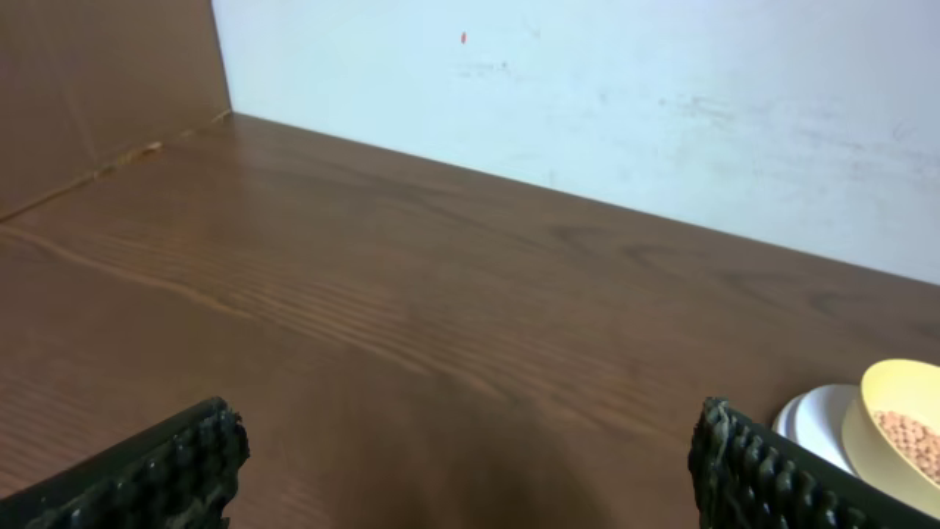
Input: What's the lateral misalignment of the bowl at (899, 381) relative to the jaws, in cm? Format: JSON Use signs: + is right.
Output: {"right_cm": 29.9}
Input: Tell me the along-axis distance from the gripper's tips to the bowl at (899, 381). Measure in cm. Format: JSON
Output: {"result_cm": 19.2}
